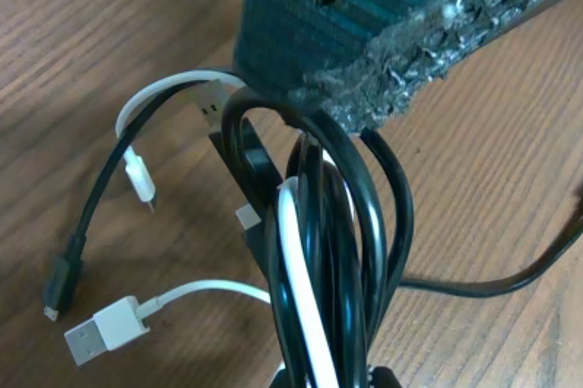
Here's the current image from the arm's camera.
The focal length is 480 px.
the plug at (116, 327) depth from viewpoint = 0.15 m
